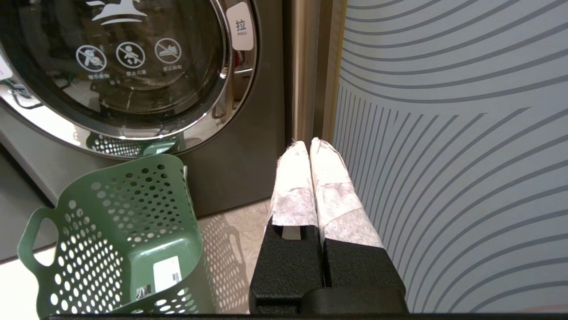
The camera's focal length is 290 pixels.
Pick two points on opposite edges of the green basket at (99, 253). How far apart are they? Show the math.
True span ≈ 42.6 cm
Endpoints: (29, 270), (198, 230)
Span in pixels = √((198 − 29)² + (270 − 230)²) = 174 px
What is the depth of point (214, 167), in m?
0.835
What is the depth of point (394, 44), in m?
0.253
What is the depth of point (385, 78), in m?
0.275
